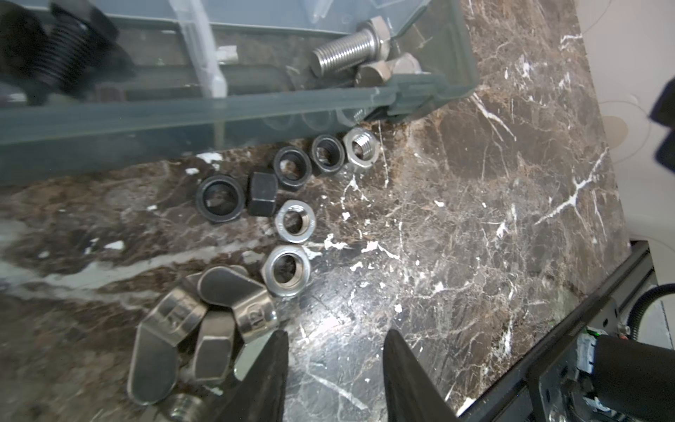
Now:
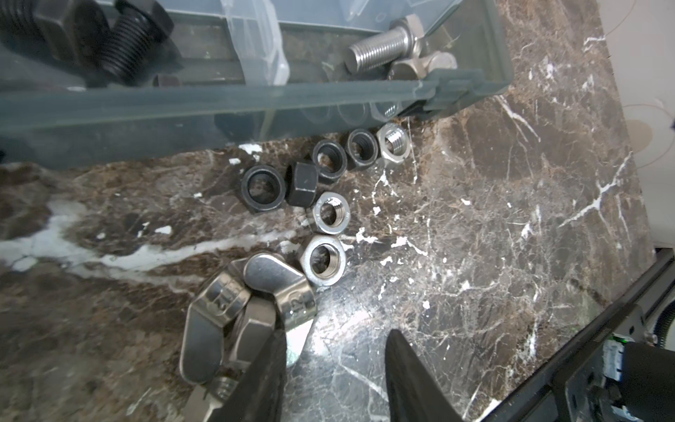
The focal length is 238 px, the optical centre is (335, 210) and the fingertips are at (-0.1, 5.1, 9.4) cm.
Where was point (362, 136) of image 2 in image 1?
[328, 141]
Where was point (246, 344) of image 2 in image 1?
[205, 359]
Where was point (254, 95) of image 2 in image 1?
[196, 108]
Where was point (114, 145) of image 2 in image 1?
[55, 159]
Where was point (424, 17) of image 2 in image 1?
[394, 17]
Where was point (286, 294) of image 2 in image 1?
[244, 307]
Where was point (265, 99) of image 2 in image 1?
[209, 112]
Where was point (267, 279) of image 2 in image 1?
[223, 292]
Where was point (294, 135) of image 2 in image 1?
[257, 142]
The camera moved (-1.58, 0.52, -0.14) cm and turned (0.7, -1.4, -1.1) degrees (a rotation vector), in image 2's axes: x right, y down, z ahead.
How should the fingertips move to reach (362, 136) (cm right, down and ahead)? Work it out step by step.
In image 1: (328, 141)
Lens distortion: small
Corrected for the turn = (328, 141) rotated by (-0.7, 1.4, 1.1) degrees = (335, 144)
Shift in x = 335 - 362 = -27 px
Pixels from centre = 335 - 335 = 0 px
Depth = (focal length * move right - pixels from centre * move ahead) / shift = (238 * (-1.58) - 0 * (-0.14)) / (-27) = (-376.04 - 0) / (-27) = -376.04 / (-27) = 13.9 cm
Right of the camera ≈ 1.6 cm
Down from the camera ≈ -4.1 cm
From the fingertips = (right, down, depth) - fingertips = (1.6, -4.1, 13.9) - (-0.1, 5.1, 9.4) = (1.7, -9.2, 4.5) cm
Would the fingertips close on that exact spot? no
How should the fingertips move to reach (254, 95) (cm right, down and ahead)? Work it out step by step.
In image 1: (196, 108)
Lens distortion: small
Corrected for the turn = (196, 108) rotated by (-0.7, 1.4, 1.1) degrees = (206, 110)
Shift in x = 206 - 254 = -48 px
Pixels from centre = 206 - 335 = -129 px
Depth = (focal length * move right - pixels from centre * move ahead) / shift = (238 * (-1.58) - (-129) * (-0.14)) / (-48) = (-376.04 - 18.06) / (-48) = -394.1 / (-48) = 8.2 cm
Right of the camera ≈ -2.8 cm
Down from the camera ≈ -3.7 cm
From the fingertips = (right, down, depth) - fingertips = (-2.8, -3.7, 8.2) - (-0.1, 5.1, 9.4) = (-2.7, -8.8, -1.2) cm
Would the fingertips close on that exact spot? no
